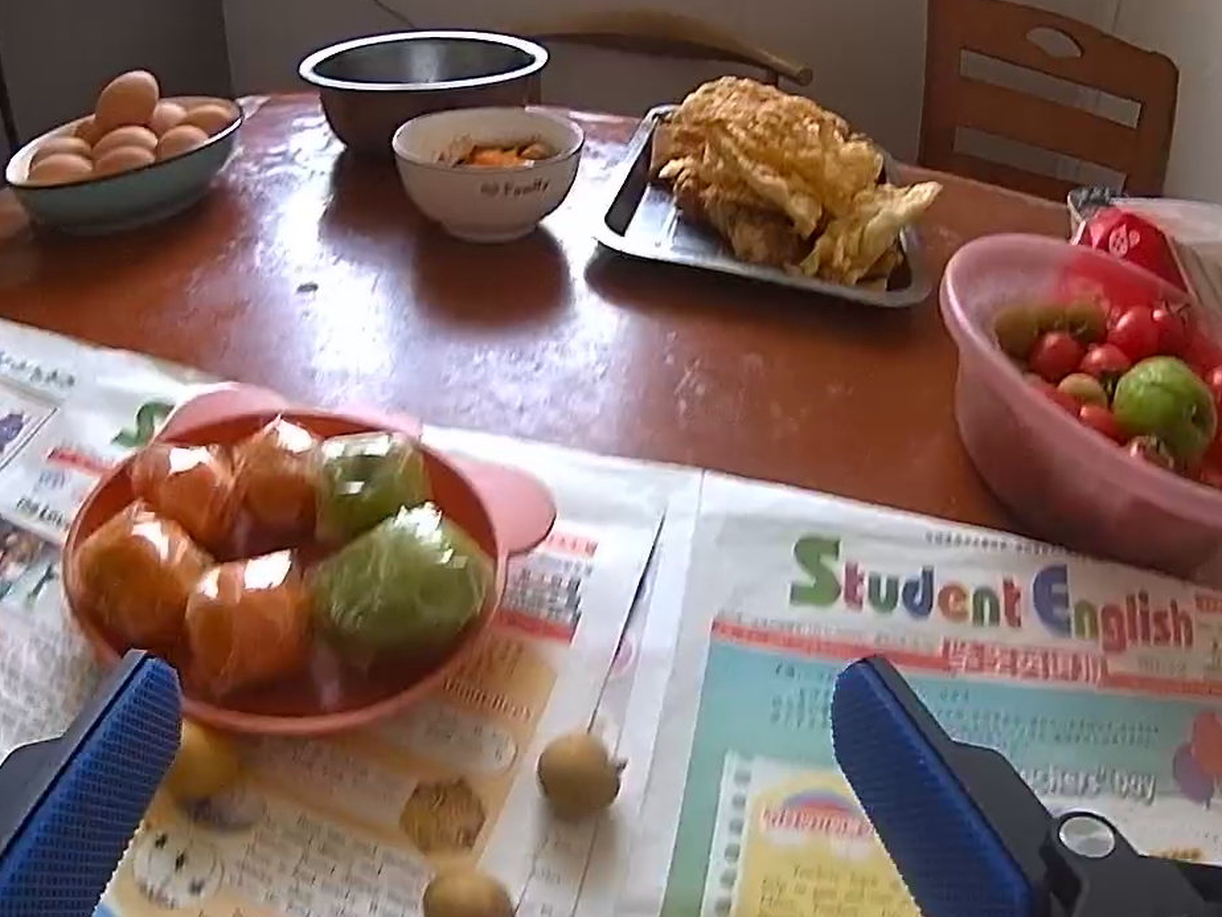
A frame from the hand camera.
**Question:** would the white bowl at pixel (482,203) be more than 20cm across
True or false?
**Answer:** false

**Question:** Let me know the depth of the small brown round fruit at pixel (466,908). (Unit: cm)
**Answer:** 17.6cm

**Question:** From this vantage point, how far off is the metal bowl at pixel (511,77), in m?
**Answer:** 0.524m

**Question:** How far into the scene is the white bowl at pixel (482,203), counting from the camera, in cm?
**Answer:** 44.3cm

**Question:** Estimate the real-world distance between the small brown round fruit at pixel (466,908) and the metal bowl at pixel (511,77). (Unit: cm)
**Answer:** 50.6cm

